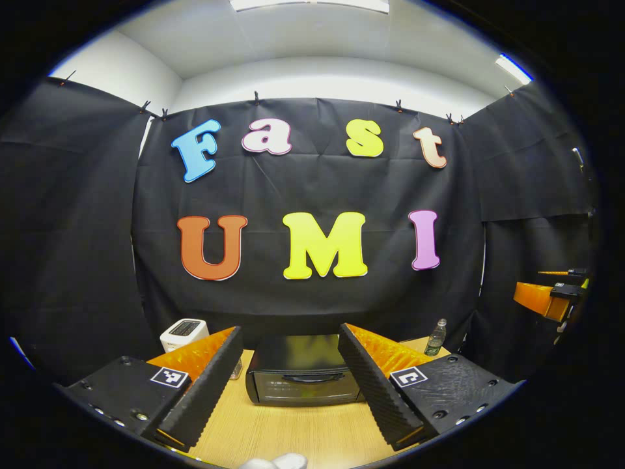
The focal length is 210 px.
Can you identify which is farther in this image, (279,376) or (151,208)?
(151,208)

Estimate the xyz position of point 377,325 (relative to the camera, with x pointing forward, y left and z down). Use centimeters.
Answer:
(75.9, -27.7, 42.3)

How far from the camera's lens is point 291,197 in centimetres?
77.9

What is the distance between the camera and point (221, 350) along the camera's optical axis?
96 mm

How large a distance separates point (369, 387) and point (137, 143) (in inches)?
45.05

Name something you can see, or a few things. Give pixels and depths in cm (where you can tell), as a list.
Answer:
- curved door handle [303,378]: 33.1 cm
- clear water bottle [435,337]
- white toaster [183,334]: 48.2 cm
- bench [296,433]

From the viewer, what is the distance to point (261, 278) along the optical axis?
28.97 inches

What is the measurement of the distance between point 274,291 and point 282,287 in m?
0.036

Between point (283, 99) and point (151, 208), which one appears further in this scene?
point (283, 99)

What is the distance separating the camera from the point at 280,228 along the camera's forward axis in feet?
2.507

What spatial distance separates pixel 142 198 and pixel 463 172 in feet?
4.980

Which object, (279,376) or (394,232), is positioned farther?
(394,232)

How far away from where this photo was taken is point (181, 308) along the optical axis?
67.7 cm

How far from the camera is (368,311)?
29.79 inches

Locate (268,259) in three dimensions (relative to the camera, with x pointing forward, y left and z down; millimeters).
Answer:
(748, 161, 105)

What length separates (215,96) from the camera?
831 millimetres

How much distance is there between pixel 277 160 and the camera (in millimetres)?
775

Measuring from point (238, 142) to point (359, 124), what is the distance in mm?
557
